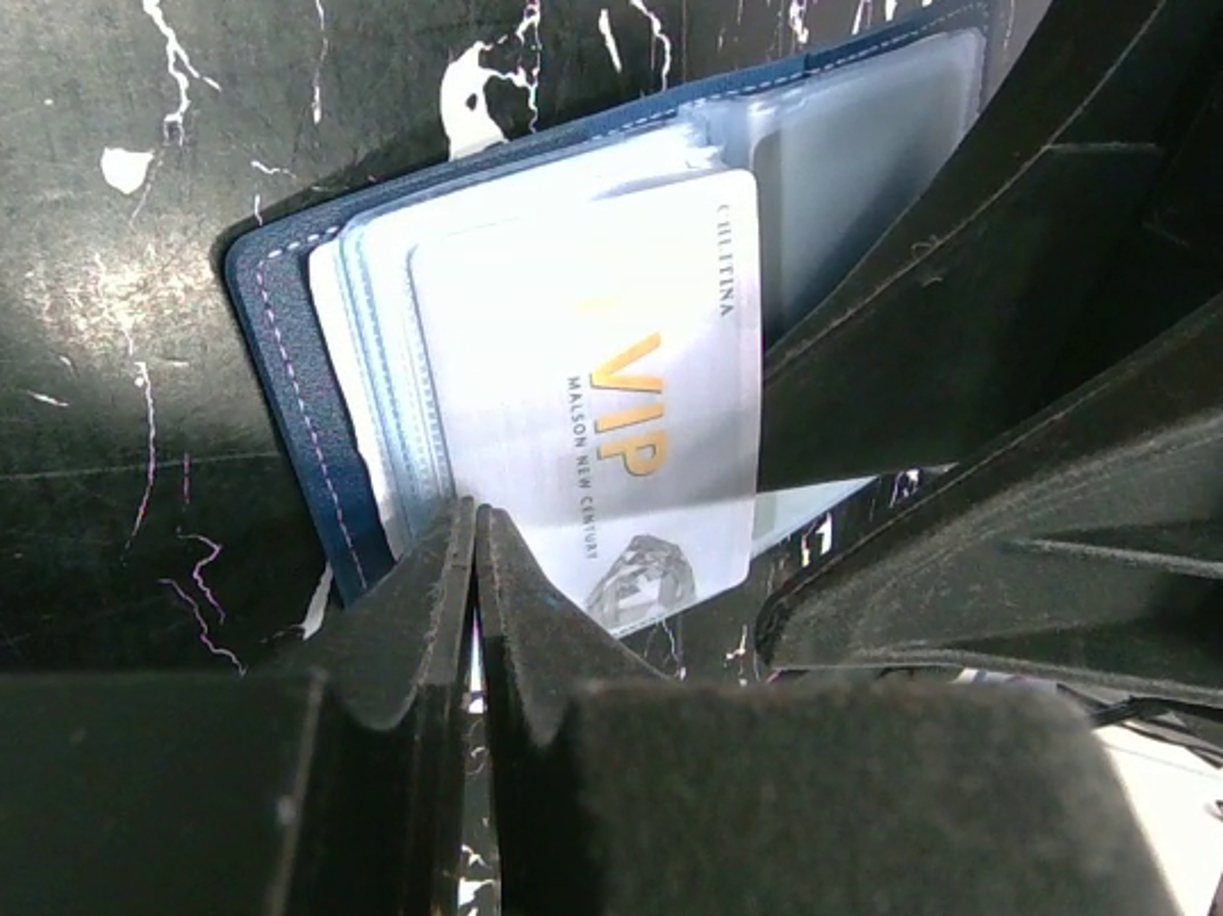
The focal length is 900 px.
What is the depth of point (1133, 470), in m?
0.116
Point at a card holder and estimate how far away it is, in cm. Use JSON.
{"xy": [893, 158], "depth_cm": 16.0}
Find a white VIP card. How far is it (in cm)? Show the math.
Pixel: (595, 349)
Edge pixels: (448, 447), (760, 382)
Size in pixels = √((760 - 448)² + (447 - 382)²) = 319 px
Real size ≈ 5.4 cm
Depth = focal length × real size / size in pixels = 900 × 5.4 / 319 = 15.2 cm
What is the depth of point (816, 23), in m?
0.203
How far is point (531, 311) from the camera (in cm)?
13.4
